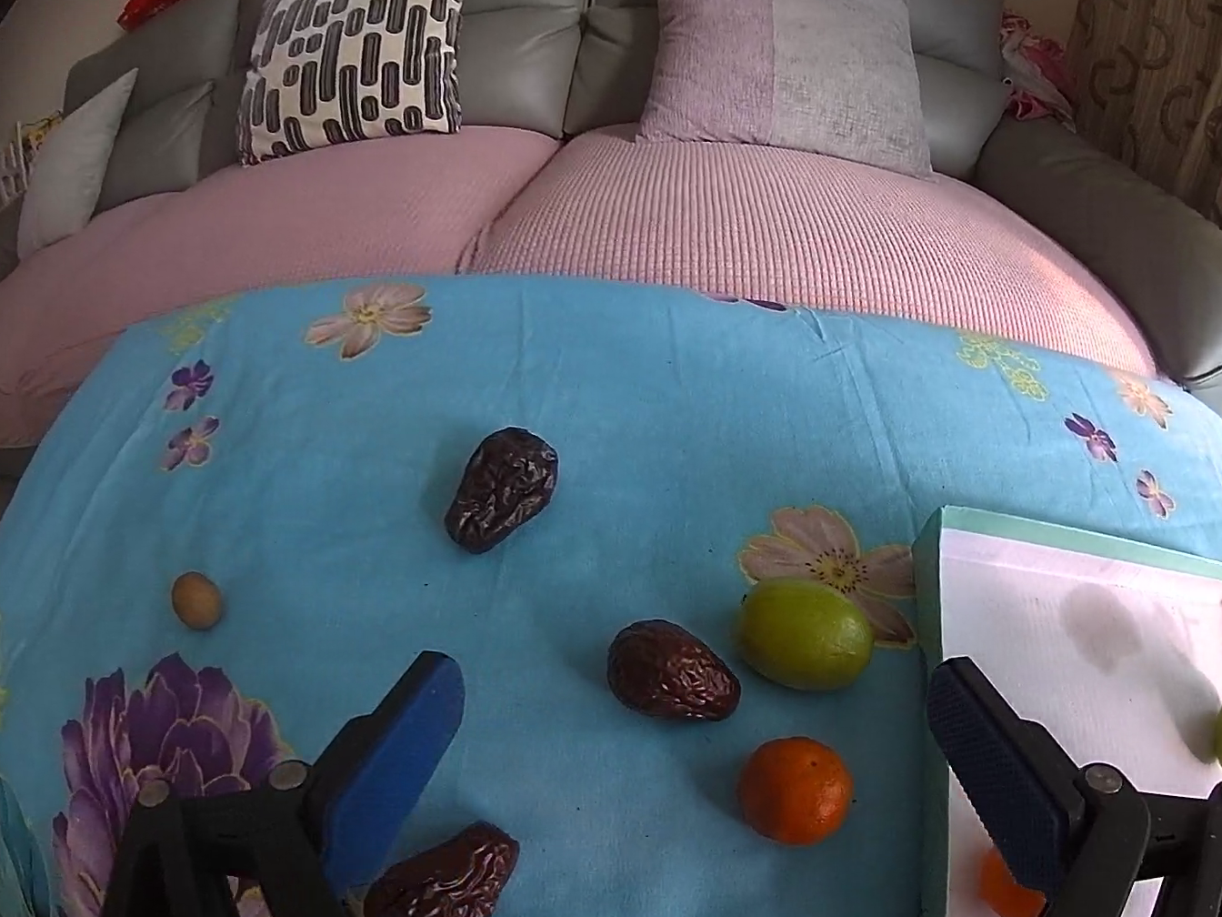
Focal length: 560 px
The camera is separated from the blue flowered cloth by 9.2 inches.
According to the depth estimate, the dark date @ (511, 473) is 8.4 inches from the camera.
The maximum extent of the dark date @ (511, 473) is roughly 2.1 inches.
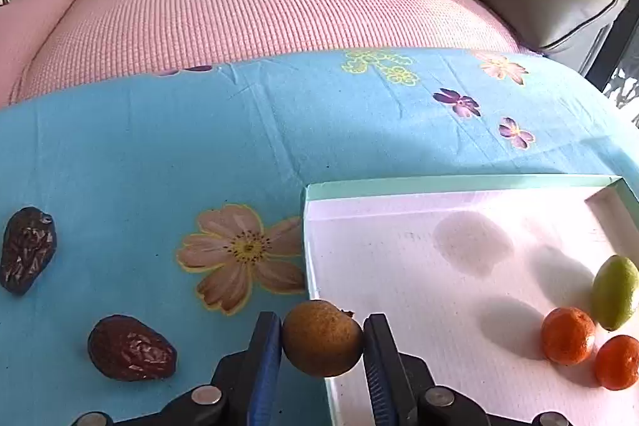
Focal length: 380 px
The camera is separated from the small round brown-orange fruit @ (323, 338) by 4.3 inches.
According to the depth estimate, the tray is 9.0 inches from the camera.
